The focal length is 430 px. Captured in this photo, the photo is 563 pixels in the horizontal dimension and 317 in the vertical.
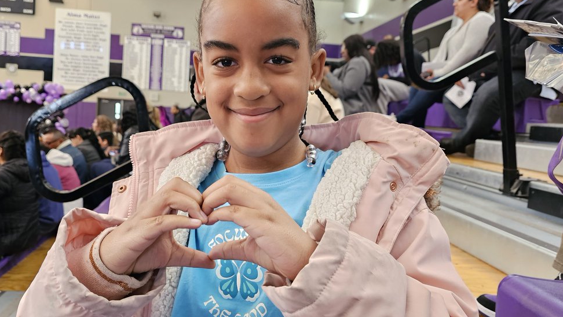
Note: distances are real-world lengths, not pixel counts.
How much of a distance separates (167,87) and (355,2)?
180 inches

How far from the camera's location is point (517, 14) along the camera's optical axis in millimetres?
3013

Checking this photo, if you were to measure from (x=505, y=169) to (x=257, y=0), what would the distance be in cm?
221

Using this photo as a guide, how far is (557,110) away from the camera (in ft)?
13.2

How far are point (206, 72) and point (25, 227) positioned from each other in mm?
3102

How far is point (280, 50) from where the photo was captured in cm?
82

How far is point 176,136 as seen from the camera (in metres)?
1.05

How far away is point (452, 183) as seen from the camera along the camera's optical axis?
10.2 ft

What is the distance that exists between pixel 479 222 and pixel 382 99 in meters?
2.37

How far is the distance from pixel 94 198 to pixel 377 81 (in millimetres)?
2825

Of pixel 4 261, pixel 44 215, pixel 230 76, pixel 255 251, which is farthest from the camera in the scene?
pixel 44 215

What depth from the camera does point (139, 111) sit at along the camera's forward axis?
2.10 m

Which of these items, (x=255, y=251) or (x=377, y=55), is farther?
(x=377, y=55)

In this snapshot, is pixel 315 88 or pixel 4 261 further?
pixel 4 261

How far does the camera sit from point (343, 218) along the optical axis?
2.68 ft

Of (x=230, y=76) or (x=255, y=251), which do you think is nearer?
(x=255, y=251)

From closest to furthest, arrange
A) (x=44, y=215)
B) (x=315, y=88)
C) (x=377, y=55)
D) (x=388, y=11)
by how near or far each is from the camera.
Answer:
(x=315, y=88)
(x=44, y=215)
(x=377, y=55)
(x=388, y=11)

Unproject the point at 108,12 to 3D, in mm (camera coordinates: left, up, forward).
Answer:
(3345, 2829, 8105)

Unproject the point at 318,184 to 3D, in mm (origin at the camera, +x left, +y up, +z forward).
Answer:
(-78, -54, 912)

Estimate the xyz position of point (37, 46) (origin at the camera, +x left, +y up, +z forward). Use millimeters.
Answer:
(4602, 2113, 7827)

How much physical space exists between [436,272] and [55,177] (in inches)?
137

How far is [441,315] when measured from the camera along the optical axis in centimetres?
69

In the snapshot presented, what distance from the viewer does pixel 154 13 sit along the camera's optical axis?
28.2 ft
